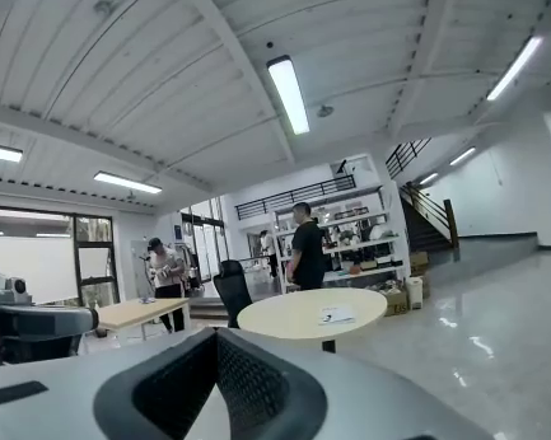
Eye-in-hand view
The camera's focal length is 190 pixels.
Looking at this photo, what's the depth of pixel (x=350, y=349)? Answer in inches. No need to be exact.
Depth: 71 in.

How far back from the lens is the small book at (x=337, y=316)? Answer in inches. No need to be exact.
It's roughly 39 in from the lens.

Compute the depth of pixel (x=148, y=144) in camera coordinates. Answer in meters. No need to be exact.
Looks like 2.18 m.

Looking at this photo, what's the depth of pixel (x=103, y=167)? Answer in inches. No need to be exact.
Somewhere near 86 in.

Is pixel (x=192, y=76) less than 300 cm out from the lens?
yes

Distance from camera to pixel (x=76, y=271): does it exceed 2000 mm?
yes

